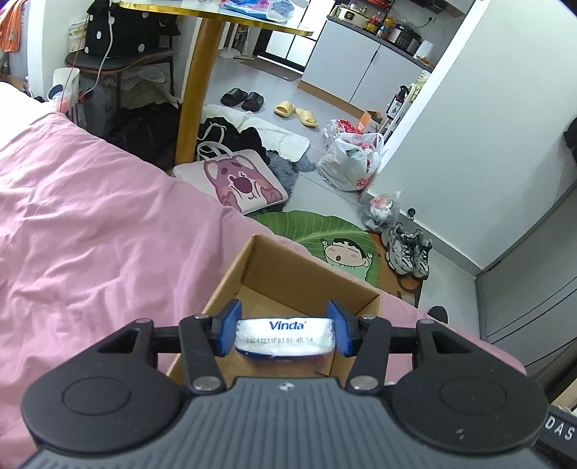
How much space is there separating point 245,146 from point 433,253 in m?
1.089

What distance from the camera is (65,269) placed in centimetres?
24.2

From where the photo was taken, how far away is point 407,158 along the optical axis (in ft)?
3.515

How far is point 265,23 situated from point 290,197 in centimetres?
77.9

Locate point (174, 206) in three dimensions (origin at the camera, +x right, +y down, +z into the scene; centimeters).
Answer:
(-15.2, -4.7, 34.3)

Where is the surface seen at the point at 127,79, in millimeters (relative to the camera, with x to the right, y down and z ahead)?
(-746, -765, 935)

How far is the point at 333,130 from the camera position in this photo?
141.0 centimetres

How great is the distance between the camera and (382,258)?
43.21 inches

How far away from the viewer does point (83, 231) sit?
0.277m

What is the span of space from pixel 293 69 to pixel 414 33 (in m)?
1.281

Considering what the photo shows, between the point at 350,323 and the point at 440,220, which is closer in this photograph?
the point at 350,323

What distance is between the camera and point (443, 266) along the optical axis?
1.248 m

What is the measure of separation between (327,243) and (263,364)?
0.807 metres

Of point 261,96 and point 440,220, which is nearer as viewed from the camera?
point 440,220

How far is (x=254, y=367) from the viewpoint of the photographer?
26.1 centimetres

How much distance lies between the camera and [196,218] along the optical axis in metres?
0.344

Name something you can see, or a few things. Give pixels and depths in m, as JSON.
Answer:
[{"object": "tissue pack", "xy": [284, 338], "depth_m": 0.128}, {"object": "pink bed", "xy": [90, 231], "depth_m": 0.283}, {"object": "open cardboard box", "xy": [230, 277], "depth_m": 0.236}]

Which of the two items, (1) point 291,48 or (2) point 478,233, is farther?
(1) point 291,48
